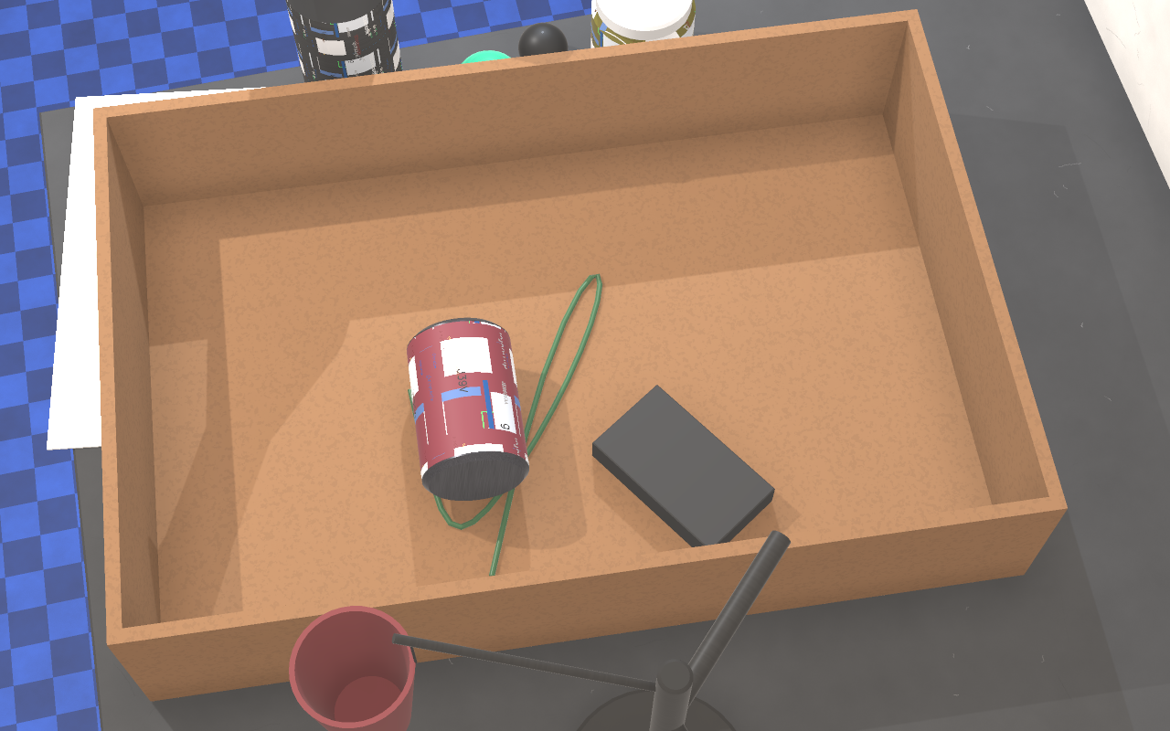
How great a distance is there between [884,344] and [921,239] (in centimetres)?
9.1

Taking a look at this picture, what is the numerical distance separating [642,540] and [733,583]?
0.103m

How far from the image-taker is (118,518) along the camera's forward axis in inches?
42.49

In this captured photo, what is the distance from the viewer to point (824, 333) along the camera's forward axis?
1.274 metres

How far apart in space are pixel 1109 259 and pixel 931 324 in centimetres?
15.3

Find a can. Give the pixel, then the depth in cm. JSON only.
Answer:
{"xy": [466, 409], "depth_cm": 116.1}

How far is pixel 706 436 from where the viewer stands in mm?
1210

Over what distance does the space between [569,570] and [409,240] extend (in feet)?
1.157

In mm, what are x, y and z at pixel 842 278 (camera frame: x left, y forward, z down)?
(-194, 1296, -66)

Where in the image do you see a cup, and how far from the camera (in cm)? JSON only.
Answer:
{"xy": [354, 672], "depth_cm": 98.1}

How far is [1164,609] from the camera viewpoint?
1182mm

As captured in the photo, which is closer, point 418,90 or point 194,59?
point 418,90

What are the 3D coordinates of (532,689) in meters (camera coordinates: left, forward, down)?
(0.035, 1.155, 0.217)

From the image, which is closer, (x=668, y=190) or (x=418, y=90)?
(x=418, y=90)

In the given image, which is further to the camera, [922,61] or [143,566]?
[922,61]

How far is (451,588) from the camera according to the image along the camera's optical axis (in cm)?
105.9

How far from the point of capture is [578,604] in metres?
1.105

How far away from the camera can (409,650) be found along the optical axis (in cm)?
91.0

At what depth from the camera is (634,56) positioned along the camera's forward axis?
1248 mm
